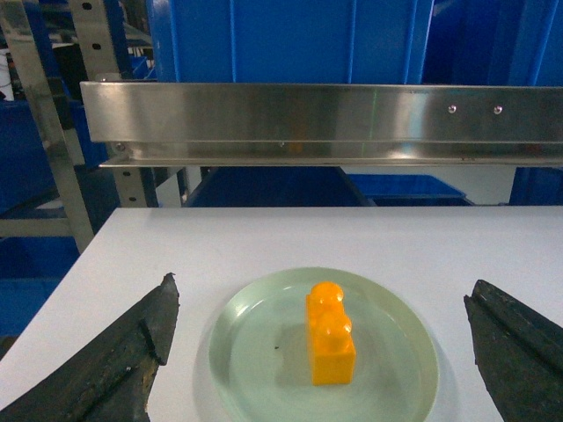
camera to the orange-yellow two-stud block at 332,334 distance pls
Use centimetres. Looks like 26cm.
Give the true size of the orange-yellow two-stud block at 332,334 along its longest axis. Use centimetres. Looks like 8cm.
